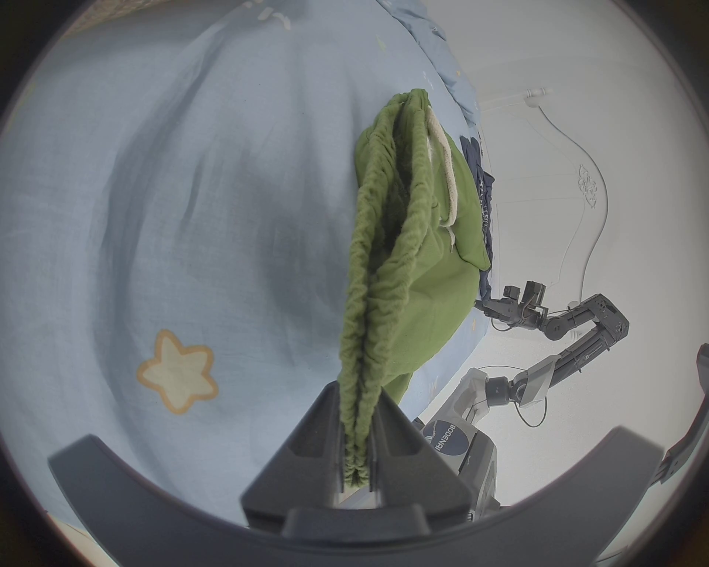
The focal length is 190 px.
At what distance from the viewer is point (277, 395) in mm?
95

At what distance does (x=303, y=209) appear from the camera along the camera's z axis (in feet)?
0.35

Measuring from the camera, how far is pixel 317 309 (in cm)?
11.6

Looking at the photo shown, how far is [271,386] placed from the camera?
0.303 feet

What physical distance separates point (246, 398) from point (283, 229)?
9.2 cm

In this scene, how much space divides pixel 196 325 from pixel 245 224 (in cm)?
5.2

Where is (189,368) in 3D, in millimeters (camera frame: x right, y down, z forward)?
(-73, 38, 64)

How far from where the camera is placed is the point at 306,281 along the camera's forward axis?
111 millimetres

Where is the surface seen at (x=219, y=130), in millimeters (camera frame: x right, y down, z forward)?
(-67, -76, 66)

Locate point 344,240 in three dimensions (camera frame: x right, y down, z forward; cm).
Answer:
(-0.7, -3.0, 13.3)

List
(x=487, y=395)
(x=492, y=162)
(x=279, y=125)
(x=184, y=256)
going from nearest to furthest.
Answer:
(x=184, y=256), (x=279, y=125), (x=487, y=395), (x=492, y=162)

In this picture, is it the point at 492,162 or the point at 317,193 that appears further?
the point at 492,162

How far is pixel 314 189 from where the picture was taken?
11.2 cm

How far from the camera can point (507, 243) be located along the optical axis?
0.77 m

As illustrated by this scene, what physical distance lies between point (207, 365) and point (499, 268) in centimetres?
107.4

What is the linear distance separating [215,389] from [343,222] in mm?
125

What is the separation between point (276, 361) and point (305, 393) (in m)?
0.03

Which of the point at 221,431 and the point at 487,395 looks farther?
the point at 487,395

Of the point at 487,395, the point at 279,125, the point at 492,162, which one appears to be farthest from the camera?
the point at 492,162

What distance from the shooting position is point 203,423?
6.3 centimetres

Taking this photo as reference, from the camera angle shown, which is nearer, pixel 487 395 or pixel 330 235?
pixel 330 235

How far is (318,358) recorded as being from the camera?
116mm
